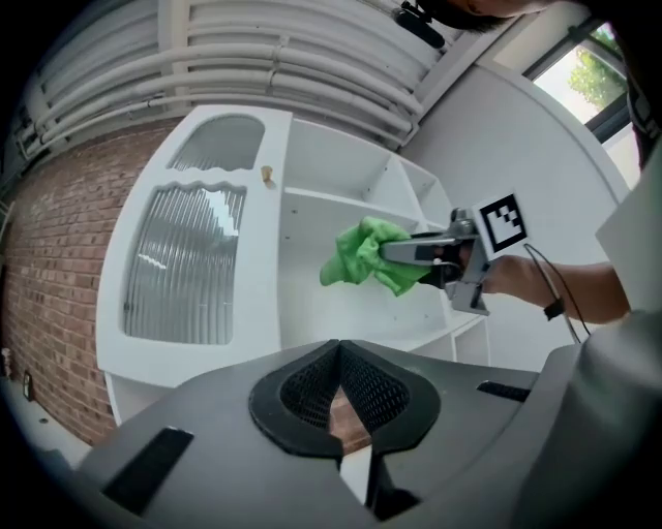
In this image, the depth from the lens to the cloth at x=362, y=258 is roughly 22 cm.
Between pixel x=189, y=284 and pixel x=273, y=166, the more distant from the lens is pixel x=273, y=166.
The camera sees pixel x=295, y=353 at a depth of 9 cm.
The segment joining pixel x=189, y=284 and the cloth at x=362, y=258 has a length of 24 cm.
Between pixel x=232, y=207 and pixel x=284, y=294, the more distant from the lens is pixel x=284, y=294.
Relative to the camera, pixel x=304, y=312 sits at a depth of 46 cm.
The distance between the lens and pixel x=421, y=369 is 6 cm.
